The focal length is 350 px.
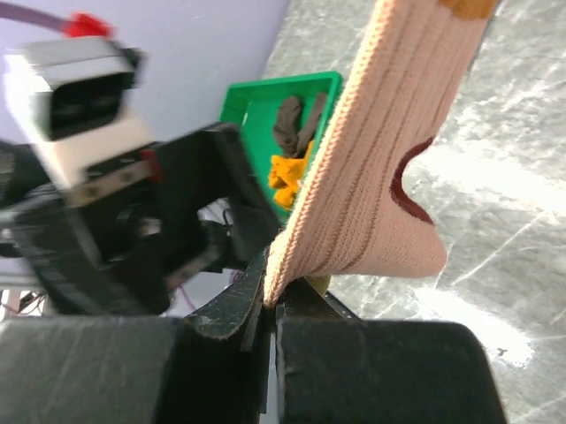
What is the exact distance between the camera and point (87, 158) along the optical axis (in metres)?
0.186

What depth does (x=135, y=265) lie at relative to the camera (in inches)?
7.92

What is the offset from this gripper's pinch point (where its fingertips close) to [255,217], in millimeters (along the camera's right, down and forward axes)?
(-17, -14, 78)

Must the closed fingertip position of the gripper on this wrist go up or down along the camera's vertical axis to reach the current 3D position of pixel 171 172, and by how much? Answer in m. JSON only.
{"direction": "up", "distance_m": 0.041}

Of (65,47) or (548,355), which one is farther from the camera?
(548,355)

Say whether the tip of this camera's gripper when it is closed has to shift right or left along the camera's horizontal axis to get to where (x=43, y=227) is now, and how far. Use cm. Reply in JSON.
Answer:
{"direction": "left", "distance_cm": 10.2}

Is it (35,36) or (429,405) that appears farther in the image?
(35,36)

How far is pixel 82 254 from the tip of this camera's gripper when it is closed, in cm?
9.1

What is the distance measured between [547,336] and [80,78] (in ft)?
1.316

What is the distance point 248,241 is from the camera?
0.239m

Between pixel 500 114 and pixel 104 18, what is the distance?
704mm

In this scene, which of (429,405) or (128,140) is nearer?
(429,405)

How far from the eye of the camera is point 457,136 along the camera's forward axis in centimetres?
41.5

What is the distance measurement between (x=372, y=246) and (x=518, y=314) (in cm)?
29.6

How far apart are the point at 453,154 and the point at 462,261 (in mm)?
128

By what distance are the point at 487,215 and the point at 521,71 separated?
16.2 cm

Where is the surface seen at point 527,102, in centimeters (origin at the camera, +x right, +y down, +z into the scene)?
(25.1, -11.3, 36.3)

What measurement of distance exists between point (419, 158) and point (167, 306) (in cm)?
36.0

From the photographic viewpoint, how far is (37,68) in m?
0.144

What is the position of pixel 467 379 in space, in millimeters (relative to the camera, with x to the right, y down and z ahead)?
(15, 15, 30)

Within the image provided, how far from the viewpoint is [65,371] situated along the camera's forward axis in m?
0.031

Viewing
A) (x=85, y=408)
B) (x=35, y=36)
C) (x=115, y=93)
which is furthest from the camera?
(x=35, y=36)

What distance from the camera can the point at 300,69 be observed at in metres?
0.699

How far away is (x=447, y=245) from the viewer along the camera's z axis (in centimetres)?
39.9

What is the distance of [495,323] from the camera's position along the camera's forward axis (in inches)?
13.55

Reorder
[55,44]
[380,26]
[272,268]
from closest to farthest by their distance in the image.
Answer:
[380,26] < [272,268] < [55,44]

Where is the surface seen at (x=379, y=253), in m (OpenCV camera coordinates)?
(0.033, 0.016, 0.129)
